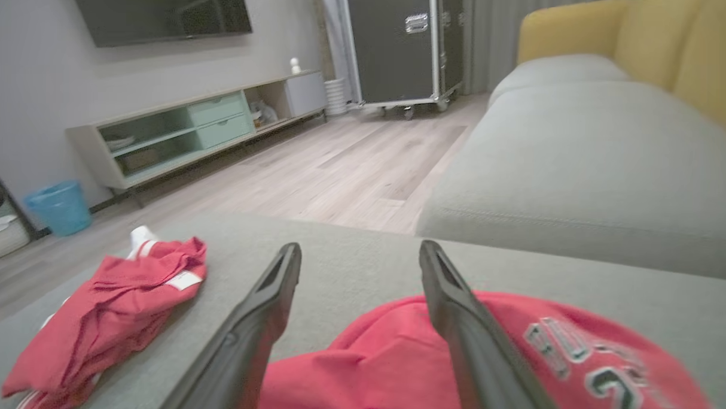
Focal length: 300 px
the spot at (308, 284) distance from the garment at pixel (392, 370) = 179 millimetres
depth excess of the spot at (279, 154) over the garment at pixel (392, 370) = 2112 millimetres
the spot at (421, 193)–the spot at (664, 231) distance = 961 millimetres
depth reading for the spot at (684, 115) = 679 millimetres
d(the spot at (540, 24), the spot at (279, 154)) = 2066 millimetres
the spot at (684, 115) distance from the spot at (338, 66) = 3467 millimetres
